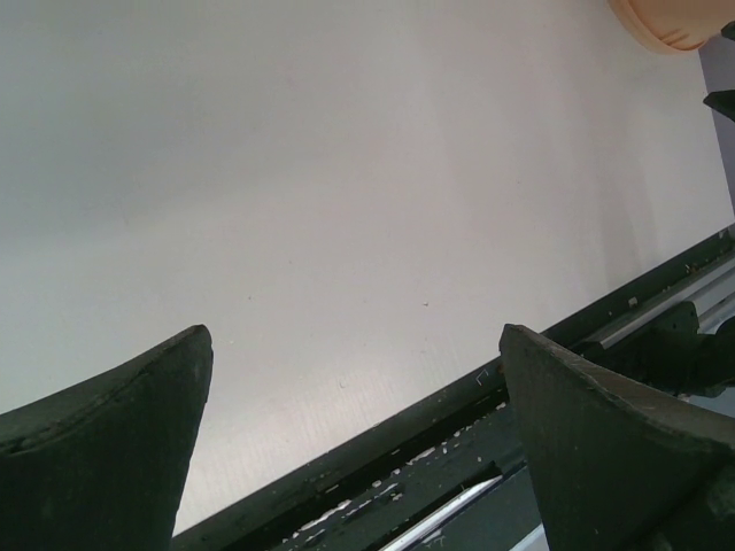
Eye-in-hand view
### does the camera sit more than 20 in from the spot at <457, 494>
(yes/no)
No.

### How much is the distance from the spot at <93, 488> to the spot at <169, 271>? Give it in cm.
23.7 cm.

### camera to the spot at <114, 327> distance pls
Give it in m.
0.287 m.

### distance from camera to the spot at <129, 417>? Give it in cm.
9.5 cm.

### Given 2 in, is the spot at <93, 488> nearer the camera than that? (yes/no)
No.

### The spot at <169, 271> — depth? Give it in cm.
30.4 cm.

